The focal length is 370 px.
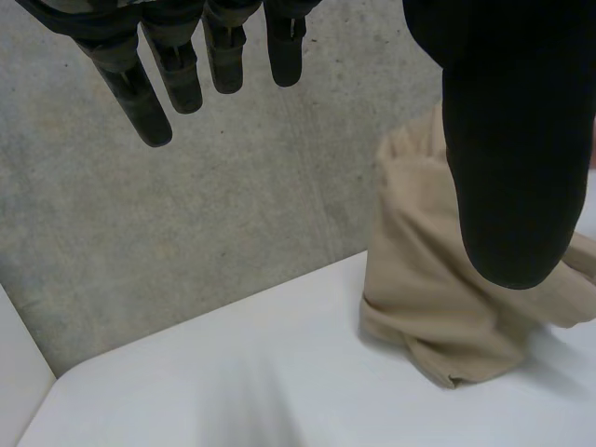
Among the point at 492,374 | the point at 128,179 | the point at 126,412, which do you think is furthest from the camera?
the point at 128,179

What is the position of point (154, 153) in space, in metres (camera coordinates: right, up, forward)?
(-0.253, 0.129, 0.638)

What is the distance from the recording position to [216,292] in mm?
719

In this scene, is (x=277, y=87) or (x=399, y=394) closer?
(x=399, y=394)

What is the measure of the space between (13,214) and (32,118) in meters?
0.162

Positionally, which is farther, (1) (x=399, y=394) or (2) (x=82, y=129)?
(2) (x=82, y=129)

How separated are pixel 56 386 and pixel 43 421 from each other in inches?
3.65

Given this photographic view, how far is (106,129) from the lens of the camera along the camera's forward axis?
611mm

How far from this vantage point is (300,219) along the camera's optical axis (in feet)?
2.410

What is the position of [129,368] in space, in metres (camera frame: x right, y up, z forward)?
(-0.279, -0.235, 0.600)

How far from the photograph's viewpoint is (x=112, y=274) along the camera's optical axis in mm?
660

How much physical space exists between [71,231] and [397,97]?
660mm

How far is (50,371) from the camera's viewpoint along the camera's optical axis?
2.157 feet

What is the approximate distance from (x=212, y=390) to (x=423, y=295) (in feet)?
0.981

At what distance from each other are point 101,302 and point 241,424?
0.401 meters

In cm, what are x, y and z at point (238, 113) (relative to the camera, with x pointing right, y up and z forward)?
(-10.9, 20.6, 66.1)

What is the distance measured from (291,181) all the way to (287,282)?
20.5 cm

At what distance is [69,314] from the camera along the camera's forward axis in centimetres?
65.6

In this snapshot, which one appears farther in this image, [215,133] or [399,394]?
[215,133]

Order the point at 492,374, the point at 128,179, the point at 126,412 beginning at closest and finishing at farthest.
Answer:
the point at 492,374, the point at 126,412, the point at 128,179

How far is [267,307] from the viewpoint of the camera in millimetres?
667

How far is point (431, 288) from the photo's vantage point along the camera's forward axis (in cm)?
39.8

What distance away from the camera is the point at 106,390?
0.554 m
